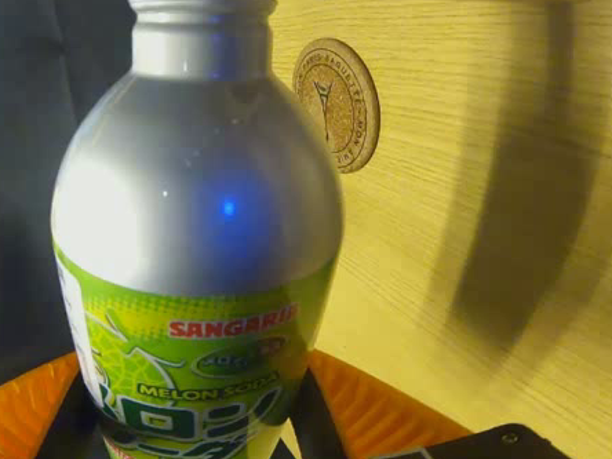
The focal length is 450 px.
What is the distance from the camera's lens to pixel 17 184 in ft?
2.13

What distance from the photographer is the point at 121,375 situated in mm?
94

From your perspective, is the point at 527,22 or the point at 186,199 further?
the point at 527,22

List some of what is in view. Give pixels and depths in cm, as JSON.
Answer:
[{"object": "soda bottle", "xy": [195, 214], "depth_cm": 7.5}]

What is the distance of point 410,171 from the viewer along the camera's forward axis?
258mm

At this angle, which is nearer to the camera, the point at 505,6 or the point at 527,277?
the point at 505,6

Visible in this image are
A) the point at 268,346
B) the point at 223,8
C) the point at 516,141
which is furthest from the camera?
the point at 516,141

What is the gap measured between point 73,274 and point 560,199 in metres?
0.19

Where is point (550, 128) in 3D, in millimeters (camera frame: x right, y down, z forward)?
(108, -43, 169)

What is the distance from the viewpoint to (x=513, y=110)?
182 millimetres

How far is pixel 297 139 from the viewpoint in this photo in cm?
8.6

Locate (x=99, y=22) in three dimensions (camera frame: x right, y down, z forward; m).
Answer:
(-0.317, -0.380, 0.595)

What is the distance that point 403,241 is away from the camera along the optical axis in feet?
0.92

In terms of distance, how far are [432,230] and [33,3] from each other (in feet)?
2.30

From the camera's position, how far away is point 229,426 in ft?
0.36

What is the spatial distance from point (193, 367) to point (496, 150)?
17.4 centimetres

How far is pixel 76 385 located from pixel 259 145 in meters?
0.10

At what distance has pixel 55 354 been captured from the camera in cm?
80.8
